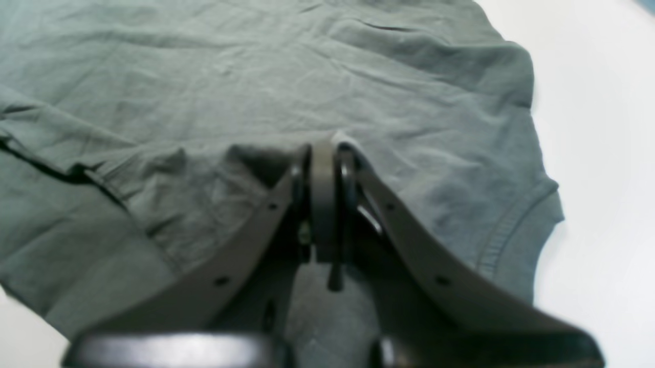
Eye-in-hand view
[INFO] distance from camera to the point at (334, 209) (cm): 9.2
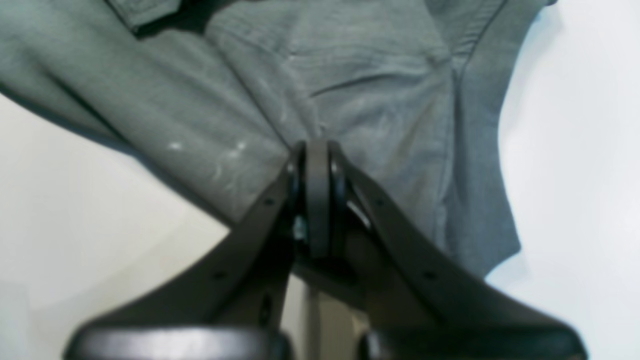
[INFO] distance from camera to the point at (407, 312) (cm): 6.0
